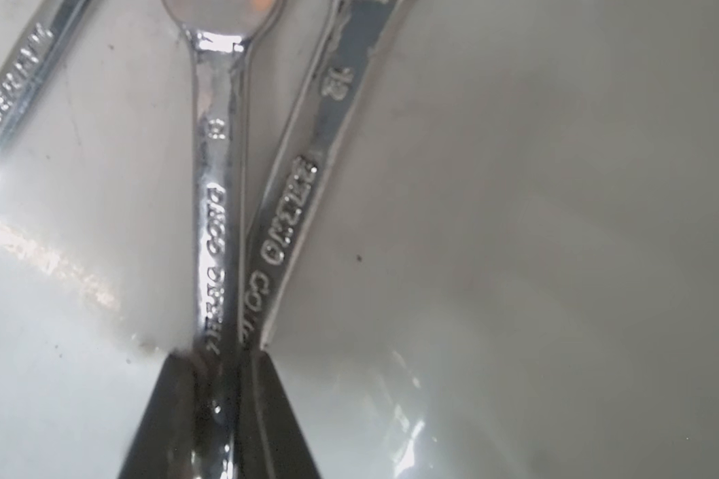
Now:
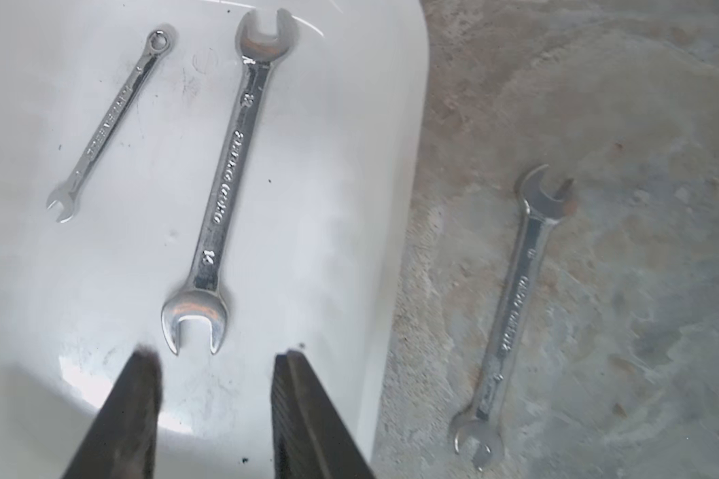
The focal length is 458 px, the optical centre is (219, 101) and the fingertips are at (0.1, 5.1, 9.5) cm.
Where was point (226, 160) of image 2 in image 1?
[262, 220]
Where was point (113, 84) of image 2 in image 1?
[7, 9]
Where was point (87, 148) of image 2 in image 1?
out of view
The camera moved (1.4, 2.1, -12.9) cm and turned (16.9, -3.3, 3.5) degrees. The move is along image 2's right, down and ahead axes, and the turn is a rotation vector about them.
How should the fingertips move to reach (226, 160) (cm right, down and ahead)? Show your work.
Match in image 1: (262, 220)
Lens distortion: small
Corrected for the turn = (262, 220) rotated by (-16.9, 3.3, -3.5) degrees = (309, 379)
Shift in y = 379 - 160 = 219 px
Pixels from centre = 379 - 101 = 278 px
Depth = (focal length * move down - pixels from centre * move ahead) / shift = (458 * 2.1 - 278 * (-12.9)) / 219 = (961.8 - (-3586.2)) / 219 = 4548 / 219 = 20.8 cm
Right of the camera ≈ 0.3 cm
Down from the camera ≈ 2.5 cm
Offset = (right, down, depth) - fingertips = (0.3, 2.5, 20.8) - (0.1, 5.1, 9.5) = (0.2, -2.6, 11.3) cm
Between the fingers? no
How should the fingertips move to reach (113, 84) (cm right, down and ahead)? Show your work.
Match in image 1: (7, 9)
Lens distortion: small
Corrected for the turn = (7, 9) rotated by (-16.9, 3.3, -3.5) degrees = (40, 158)
Shift in y = 158 - 84 = 74 px
Pixels from centre = 158 - 101 = 57 px
Depth = (focal length * move down - pixels from centre * move ahead) / shift = (458 * 2.1 - 57 * (-12.9)) / 74 = (961.8 - (-735.3)) / 74 = 1697.1 / 74 = 22.9 cm
Right of the camera = (x - centre x) * depth / focal length = (113 - 219) * 22.9 / 458 = -5.3 cm
Down from the camera = (y - centre y) * depth / focal length = (84 - 101) * 22.9 / 458 = -0.8 cm
Offset = (right, down, depth) - fingertips = (-5.3, -0.8, 22.9) - (0.1, 5.1, 9.5) = (-5.4, -5.9, 13.4) cm
Between the fingers? no
